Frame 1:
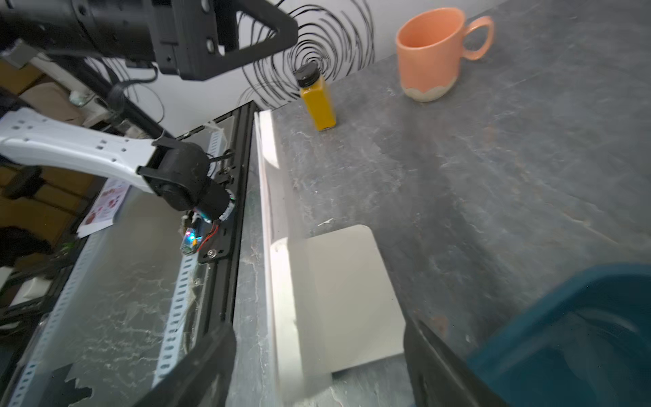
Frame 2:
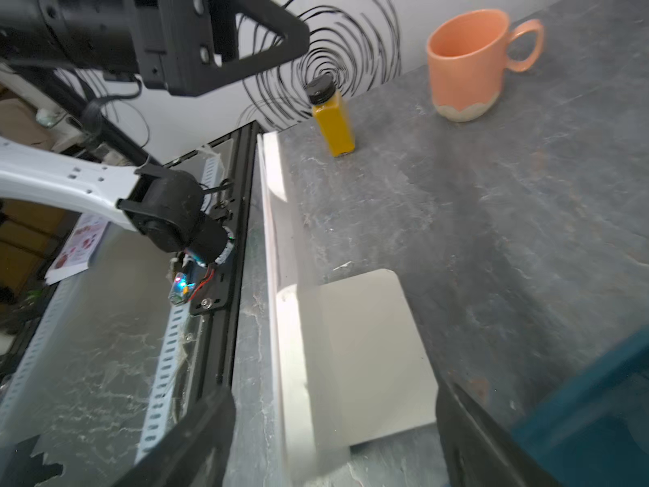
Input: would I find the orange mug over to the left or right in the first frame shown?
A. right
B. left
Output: A. right
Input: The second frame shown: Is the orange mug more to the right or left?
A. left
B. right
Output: B. right
